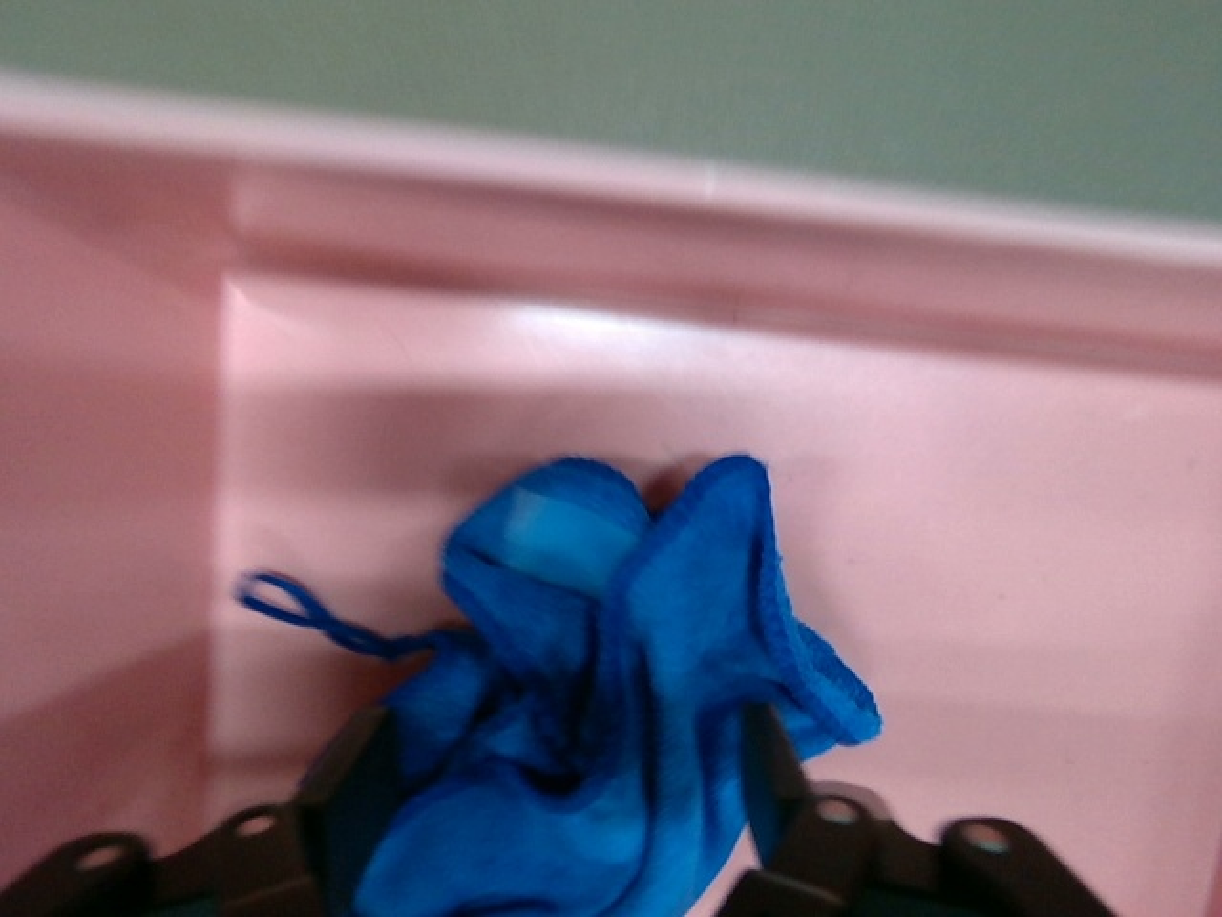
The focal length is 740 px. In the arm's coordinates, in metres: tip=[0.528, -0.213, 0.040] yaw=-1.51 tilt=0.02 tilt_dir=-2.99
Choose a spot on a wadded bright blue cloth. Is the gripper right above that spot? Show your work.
Wadded bright blue cloth: pixel (611, 717)
Going straight down, the gripper lands at: (572, 674)
Error right in the picture ≈ 0.011 m
Error up in the picture ≈ -0.007 m
Picture right, in the arm's axes = (cos(yaw), sin(yaw)) = (cos(-1.51), sin(-1.51)) = (0.061, -0.998)
Picture up, in the arm's axes = (-sin(yaw), cos(yaw)) = (0.998, 0.061)
Move = error right × picture right + error up × picture up = 0.011 × (0.061, -0.998) + (-0.007) × (0.998, 0.061) = (-0.006, -0.011) m
New position = tip + move = (0.528, -0.213) + (-0.006, -0.011) = (0.522, -0.224) m
Distance to move = √((-0.006)² + (-0.011)²) = 0.013 m
Lined up (within 0.02 m)? 0.013 < 0.02, so yes
